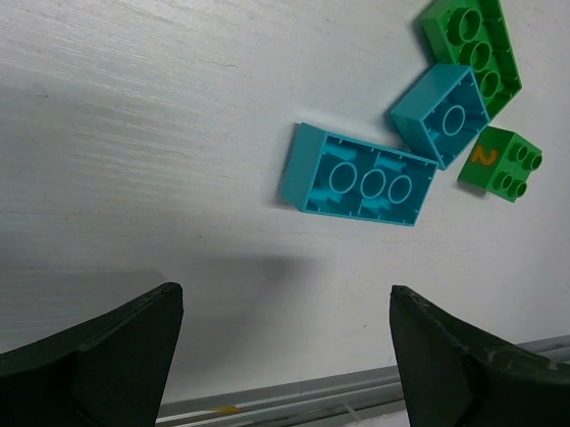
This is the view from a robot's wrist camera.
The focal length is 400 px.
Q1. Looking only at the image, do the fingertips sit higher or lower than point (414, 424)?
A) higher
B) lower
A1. A)

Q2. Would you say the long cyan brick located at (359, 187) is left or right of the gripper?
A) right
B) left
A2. A)

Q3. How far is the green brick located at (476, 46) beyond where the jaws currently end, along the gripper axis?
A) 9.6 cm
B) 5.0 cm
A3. A)

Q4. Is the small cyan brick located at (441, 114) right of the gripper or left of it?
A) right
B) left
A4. A)

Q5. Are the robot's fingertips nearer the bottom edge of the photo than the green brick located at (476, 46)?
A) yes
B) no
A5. A)

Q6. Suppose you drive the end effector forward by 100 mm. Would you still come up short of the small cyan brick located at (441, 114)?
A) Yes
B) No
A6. B)

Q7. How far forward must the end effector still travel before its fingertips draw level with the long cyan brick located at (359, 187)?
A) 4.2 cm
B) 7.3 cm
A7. A)

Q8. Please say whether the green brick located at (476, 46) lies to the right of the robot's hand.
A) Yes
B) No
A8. A)

